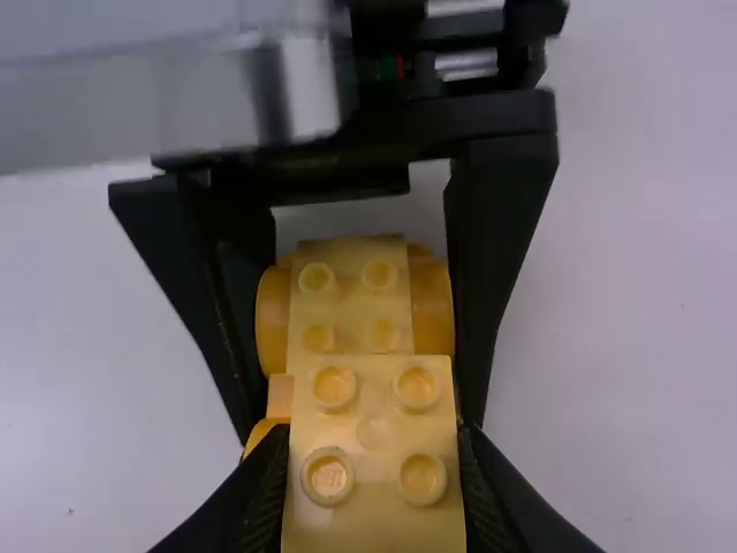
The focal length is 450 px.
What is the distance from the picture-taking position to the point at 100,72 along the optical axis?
4.3cm

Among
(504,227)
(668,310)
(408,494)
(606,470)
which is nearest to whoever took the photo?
(408,494)

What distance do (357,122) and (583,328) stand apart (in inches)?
4.11

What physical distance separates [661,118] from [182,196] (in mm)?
198

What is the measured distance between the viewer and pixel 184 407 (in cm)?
14.9

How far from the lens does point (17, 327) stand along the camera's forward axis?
16.8cm

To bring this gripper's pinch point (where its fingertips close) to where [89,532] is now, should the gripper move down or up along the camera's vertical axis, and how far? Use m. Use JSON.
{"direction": "down", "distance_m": 0.040}

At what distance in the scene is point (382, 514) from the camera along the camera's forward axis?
0.260ft

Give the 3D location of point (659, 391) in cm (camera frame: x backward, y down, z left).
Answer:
(-13.9, 3.4, -9.0)

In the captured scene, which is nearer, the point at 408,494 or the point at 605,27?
the point at 408,494

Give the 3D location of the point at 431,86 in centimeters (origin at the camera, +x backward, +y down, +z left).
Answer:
(-9.7, -4.2, -1.3)

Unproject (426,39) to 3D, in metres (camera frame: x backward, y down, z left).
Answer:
(-0.096, -0.052, -0.012)

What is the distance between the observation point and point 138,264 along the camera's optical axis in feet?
0.583

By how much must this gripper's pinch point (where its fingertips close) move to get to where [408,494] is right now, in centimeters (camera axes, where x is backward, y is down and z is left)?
(1.6, 0.3, -0.6)

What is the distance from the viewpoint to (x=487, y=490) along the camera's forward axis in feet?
0.227

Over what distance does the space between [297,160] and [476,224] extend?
4.5cm

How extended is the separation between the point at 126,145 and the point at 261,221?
0.104 m

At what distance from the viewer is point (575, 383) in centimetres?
14.2

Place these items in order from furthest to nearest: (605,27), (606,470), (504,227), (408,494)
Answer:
1. (605,27)
2. (606,470)
3. (504,227)
4. (408,494)

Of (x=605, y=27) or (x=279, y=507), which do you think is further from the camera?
(x=605, y=27)

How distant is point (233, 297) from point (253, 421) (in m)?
0.036

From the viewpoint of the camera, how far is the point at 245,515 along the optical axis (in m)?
0.063

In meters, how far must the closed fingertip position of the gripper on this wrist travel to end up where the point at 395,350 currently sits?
0.022

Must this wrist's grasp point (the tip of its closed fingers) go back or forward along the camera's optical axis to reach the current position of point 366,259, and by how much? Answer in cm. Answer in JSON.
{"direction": "forward", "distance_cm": 1.9}

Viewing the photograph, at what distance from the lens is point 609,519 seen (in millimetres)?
124

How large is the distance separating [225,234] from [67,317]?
3.73 inches

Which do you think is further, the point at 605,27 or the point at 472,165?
the point at 605,27
